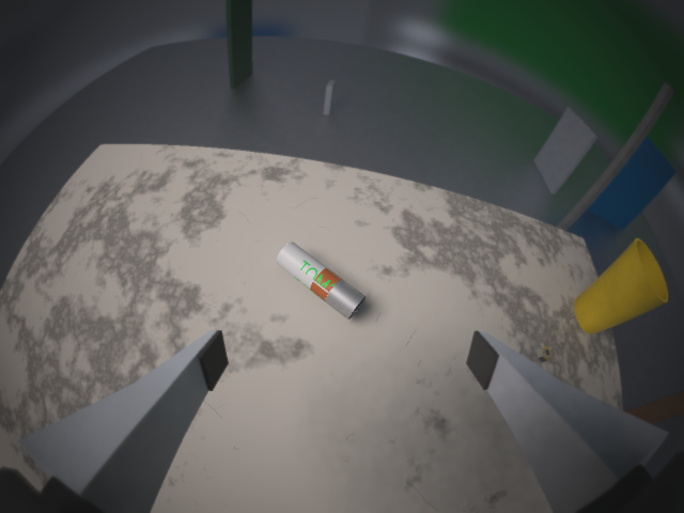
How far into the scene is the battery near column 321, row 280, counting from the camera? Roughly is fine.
About 19cm

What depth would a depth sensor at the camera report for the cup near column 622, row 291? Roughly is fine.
About 16cm

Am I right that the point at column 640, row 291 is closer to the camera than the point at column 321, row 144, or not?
Yes

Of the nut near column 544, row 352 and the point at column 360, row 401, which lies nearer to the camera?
The point at column 360, row 401

